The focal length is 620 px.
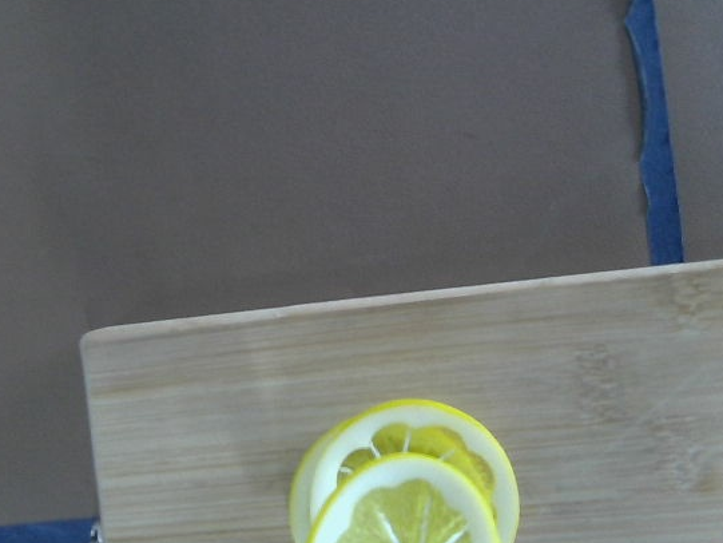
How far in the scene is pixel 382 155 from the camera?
0.201 meters

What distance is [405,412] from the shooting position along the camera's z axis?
16.2 cm

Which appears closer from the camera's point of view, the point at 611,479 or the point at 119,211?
the point at 611,479

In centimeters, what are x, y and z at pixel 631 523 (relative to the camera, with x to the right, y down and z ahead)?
(7.9, 7.4, 18.4)

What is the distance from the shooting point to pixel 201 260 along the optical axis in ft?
0.678

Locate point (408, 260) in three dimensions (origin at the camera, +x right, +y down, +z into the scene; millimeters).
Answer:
(15, -4, 202)

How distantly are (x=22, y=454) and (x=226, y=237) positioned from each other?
105 mm

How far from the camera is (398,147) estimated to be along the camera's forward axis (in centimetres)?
20.1

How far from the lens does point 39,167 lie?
0.209m

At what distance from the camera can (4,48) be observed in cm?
20.8

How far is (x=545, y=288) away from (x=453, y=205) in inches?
1.58

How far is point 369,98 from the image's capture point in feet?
0.658

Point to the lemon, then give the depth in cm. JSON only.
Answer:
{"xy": [404, 536], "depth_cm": 13.3}

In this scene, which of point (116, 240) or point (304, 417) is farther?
point (116, 240)

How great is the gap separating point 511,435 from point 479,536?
55 millimetres

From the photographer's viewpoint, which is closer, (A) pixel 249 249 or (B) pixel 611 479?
(B) pixel 611 479

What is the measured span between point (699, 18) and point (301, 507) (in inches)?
7.52

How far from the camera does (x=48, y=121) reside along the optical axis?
0.208 metres
